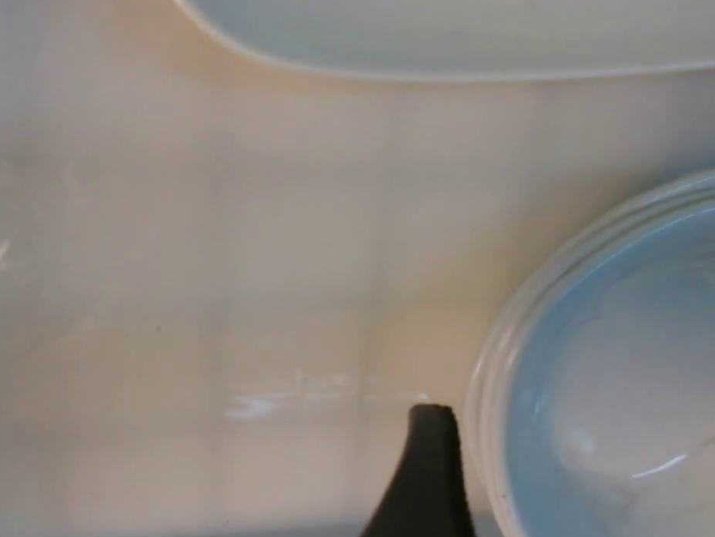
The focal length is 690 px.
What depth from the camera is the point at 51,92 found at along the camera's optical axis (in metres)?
0.170

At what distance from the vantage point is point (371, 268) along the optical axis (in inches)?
8.10

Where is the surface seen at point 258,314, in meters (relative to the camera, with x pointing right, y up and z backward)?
(-0.029, -0.014, -0.203)

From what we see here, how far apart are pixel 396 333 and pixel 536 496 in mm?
69

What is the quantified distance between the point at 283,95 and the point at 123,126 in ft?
0.135

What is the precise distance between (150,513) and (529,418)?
12.1 cm

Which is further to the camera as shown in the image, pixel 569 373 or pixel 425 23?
pixel 569 373

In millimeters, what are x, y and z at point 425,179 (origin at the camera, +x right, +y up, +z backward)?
(19, 25, -199)

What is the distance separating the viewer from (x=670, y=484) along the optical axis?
235 mm

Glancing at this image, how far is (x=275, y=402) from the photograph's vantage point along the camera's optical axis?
8.42 inches

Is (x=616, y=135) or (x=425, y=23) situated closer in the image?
(x=425, y=23)

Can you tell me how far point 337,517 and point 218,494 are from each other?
1.64 inches

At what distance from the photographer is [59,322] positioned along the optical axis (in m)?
0.190

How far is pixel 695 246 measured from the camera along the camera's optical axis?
0.197 m

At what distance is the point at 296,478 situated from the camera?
0.737ft

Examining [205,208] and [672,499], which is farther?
[672,499]

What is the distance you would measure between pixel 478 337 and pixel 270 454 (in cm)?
7.6

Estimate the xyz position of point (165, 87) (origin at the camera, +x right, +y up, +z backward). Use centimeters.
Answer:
(-4.8, 4.5, -17.4)

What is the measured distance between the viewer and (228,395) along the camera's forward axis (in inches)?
8.24

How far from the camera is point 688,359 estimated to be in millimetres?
227

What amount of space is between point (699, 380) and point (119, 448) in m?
0.187
